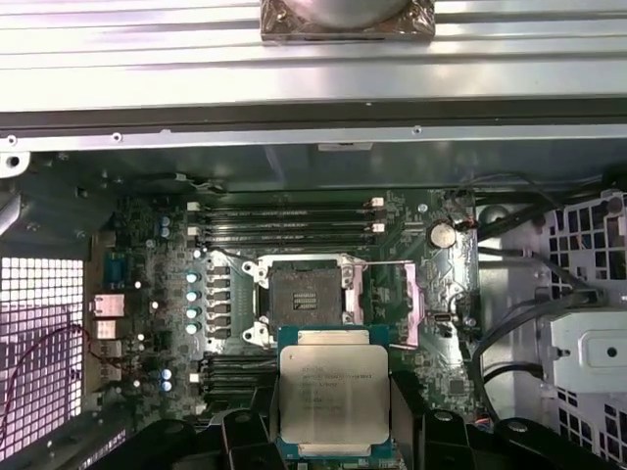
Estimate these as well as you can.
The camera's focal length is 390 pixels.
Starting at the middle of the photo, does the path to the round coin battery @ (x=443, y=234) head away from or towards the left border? away from
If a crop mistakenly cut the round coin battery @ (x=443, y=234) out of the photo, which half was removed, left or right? right
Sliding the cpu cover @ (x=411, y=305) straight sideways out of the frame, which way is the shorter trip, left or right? right
